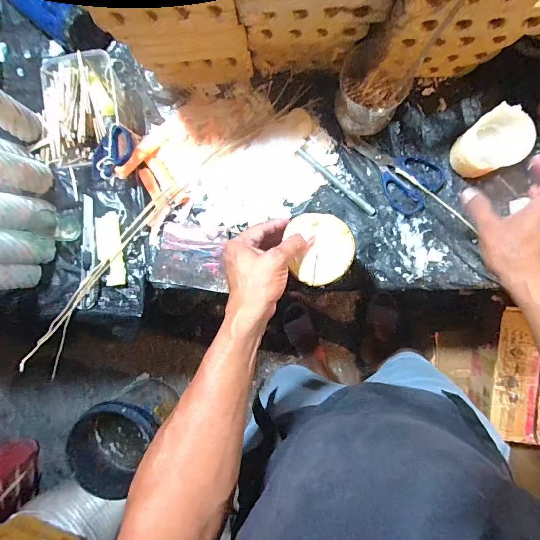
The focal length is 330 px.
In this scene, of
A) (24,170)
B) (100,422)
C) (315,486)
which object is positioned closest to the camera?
(315,486)

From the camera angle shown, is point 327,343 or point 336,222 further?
point 327,343

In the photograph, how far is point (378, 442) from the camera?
0.965 feet

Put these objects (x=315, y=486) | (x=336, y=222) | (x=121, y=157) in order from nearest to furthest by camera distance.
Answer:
1. (x=315, y=486)
2. (x=336, y=222)
3. (x=121, y=157)

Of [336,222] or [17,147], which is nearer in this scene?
[336,222]

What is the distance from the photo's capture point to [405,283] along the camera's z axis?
21.07 inches

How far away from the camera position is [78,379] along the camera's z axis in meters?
1.34

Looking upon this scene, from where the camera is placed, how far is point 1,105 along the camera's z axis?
525 millimetres

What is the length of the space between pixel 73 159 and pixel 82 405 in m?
1.18

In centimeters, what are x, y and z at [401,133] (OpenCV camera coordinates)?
(21.3, -22.2, 54.0)

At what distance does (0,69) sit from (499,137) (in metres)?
0.84

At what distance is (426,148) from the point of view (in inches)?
21.09

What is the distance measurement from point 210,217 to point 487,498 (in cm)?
48.9

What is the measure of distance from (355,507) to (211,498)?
0.14 m

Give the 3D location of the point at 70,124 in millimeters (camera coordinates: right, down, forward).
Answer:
(-309, -225, 517)

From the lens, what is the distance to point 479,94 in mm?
526

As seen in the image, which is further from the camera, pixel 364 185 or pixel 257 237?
pixel 364 185

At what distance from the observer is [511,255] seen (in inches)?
15.40

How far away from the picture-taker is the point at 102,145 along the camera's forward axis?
0.51m

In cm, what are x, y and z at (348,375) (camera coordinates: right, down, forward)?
(28.8, 38.8, 122.8)

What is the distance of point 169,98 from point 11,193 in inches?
12.42

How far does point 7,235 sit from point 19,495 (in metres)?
1.26

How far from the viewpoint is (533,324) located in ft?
1.24
